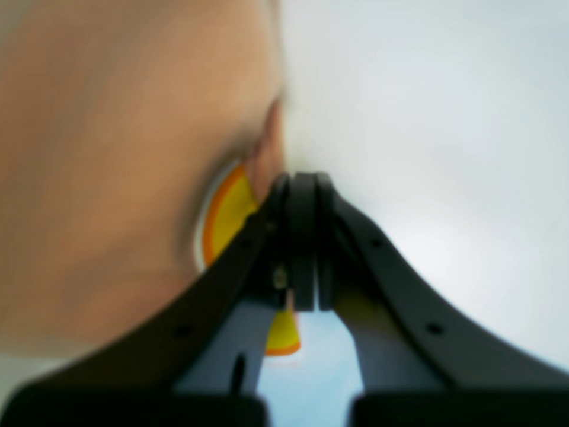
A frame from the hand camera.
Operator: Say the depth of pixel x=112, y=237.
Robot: Pixel x=112, y=237 sits about 146 mm away.
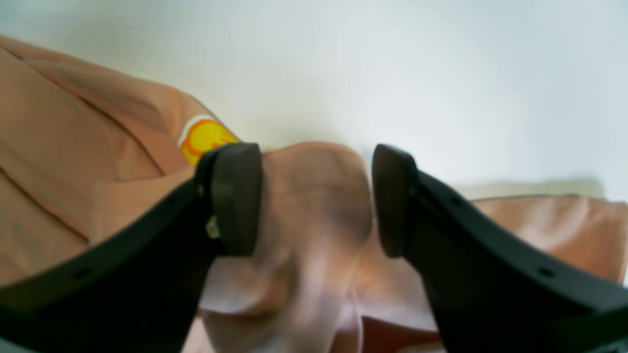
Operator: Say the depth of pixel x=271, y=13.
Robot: Pixel x=271, y=13 sits about 149 mm away.
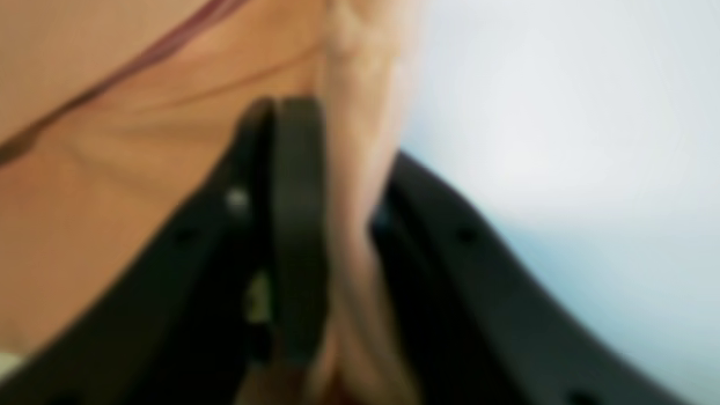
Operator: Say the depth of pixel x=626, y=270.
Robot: Pixel x=626, y=270 sits about 129 mm away.
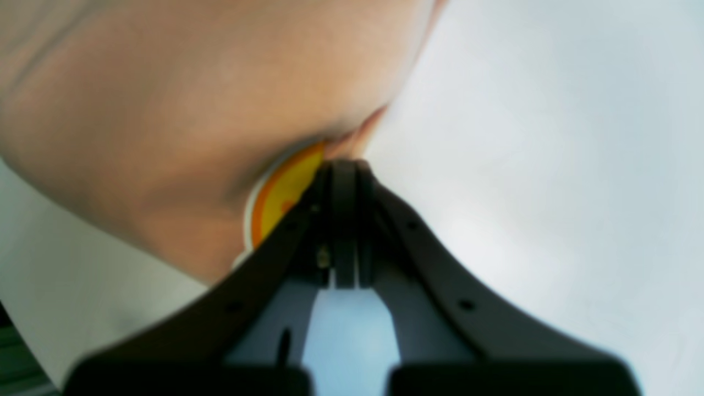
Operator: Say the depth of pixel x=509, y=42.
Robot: Pixel x=509, y=42 sits about 130 mm away.
